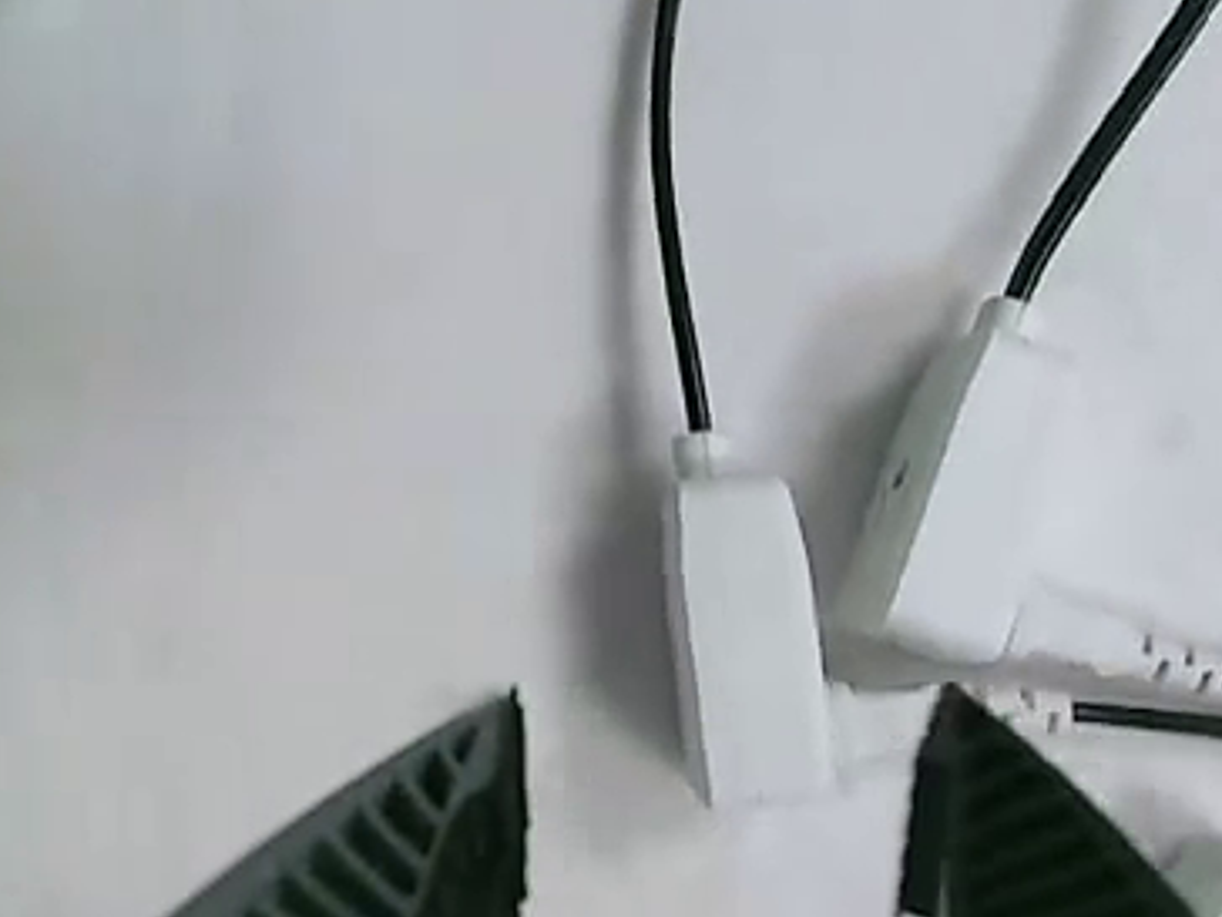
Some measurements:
Let's figure out how wide the small white corded block is. Use centimetres. Spell it out.
two centimetres
Roughly how long would you say the small white corded block is? Use centimetres. Spell it out.
five centimetres
